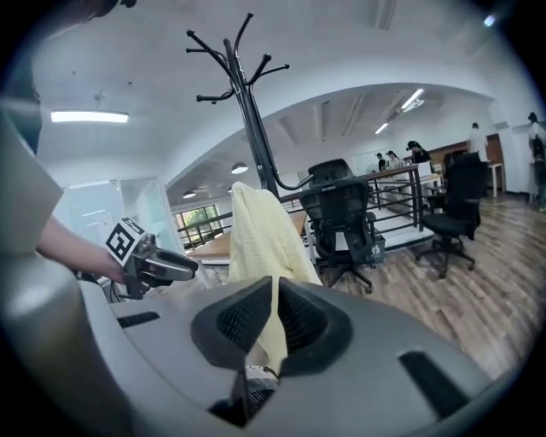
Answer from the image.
Q1. Please tell me the depth of the pale yellow garment at pixel (261, 235) as seen from the camera. Use meters. Round it. Don't guess: give absent if it isn't shown.
A1. ~0.2 metres.

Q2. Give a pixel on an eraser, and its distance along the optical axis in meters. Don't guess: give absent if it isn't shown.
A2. absent

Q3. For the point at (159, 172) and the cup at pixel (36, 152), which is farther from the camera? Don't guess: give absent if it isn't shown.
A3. absent

